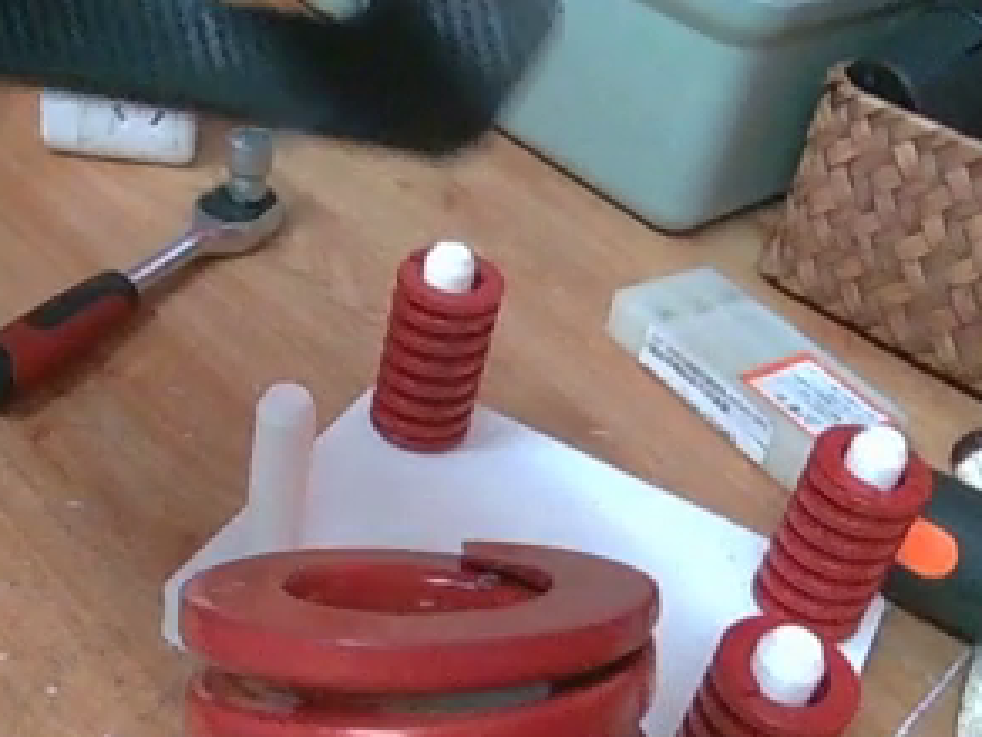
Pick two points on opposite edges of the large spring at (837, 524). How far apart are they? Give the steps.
Physical size: about 2.8 cm
Endpoints: (788, 502), (895, 550)
Size in the image = sqrt((895 - 788)^2 + (550 - 502)^2) = 117 px
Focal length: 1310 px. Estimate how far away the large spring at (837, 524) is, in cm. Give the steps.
Distance from the camera = focal length * physical size / size in the image = 1310 * 2.8 / 117 = 31.4 cm
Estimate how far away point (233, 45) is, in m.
0.104
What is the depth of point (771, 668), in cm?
25.6
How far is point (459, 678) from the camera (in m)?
0.073
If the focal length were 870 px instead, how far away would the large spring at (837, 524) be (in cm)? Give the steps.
Distance from the camera = focal length * physical size / size in the image = 870 * 2.8 / 117 = 20.8 cm
